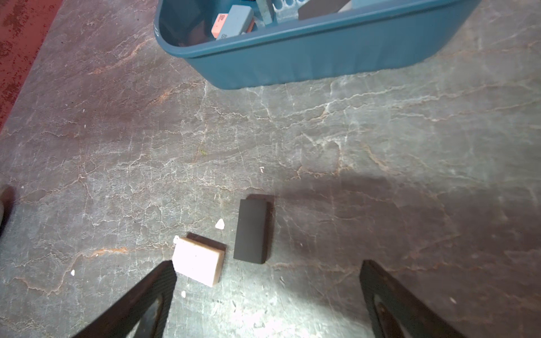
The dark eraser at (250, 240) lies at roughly 14.9 centimeters from the camera.
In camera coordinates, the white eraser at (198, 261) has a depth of 15.8 centimeters.
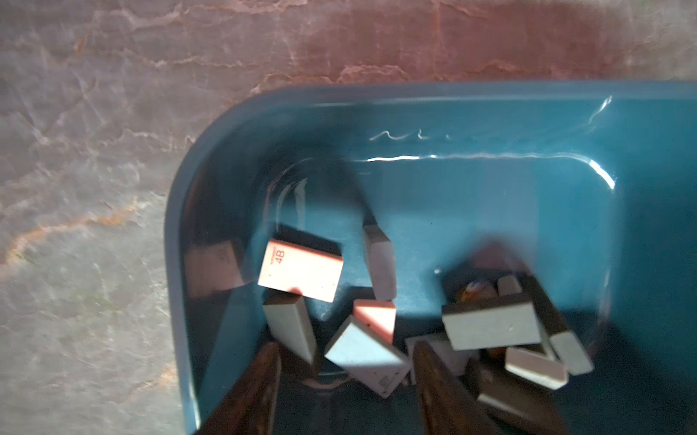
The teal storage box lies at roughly 14.7 centimeters from the camera.
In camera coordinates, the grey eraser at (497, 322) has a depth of 12.9 centimeters.
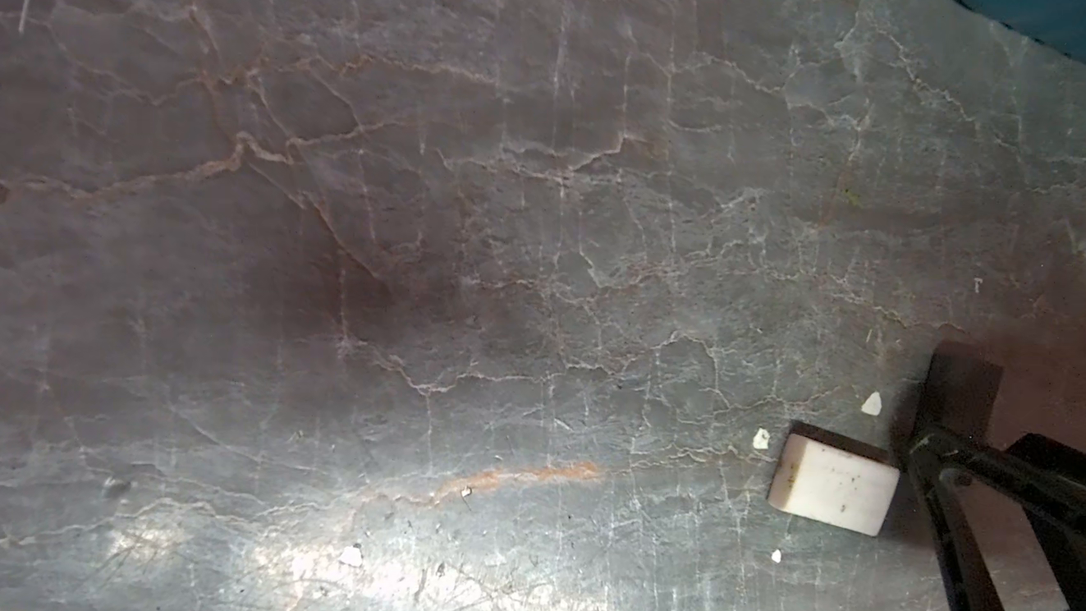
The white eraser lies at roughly 19.3 centimeters from the camera.
